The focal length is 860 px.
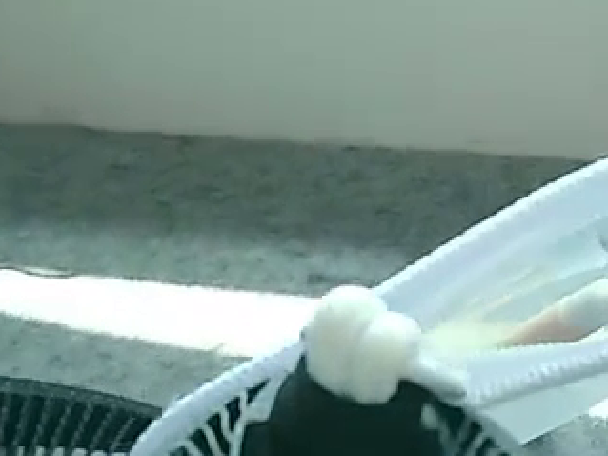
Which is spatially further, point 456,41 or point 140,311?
point 456,41

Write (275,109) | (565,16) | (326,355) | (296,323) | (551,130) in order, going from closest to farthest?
(326,355) → (296,323) → (565,16) → (551,130) → (275,109)

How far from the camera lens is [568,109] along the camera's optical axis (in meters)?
0.494

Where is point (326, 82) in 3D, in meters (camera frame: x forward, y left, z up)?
(0.533, -0.014, 0.090)

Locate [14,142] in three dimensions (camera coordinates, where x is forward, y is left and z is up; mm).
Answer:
(596, 190, 57)

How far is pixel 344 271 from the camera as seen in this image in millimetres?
443

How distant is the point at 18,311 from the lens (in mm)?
448

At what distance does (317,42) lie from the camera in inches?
20.41

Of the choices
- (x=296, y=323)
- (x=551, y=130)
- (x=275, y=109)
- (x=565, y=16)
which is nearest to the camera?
(x=296, y=323)

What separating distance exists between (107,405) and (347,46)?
372 millimetres

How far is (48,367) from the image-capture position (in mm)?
410

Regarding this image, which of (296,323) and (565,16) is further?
(565,16)

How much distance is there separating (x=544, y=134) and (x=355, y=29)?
0.424 feet

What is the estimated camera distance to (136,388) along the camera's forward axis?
0.392 meters

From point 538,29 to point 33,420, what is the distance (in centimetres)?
38.3

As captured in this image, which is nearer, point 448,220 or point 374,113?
point 448,220

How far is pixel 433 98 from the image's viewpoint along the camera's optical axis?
20.30 inches

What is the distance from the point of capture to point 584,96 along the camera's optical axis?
48.6cm

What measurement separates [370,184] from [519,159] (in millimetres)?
93

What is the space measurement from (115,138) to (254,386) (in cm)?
48.5

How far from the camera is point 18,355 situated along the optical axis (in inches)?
16.51

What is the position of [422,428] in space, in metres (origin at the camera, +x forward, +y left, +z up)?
(0.114, -0.016, -0.027)

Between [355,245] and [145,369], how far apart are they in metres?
0.128
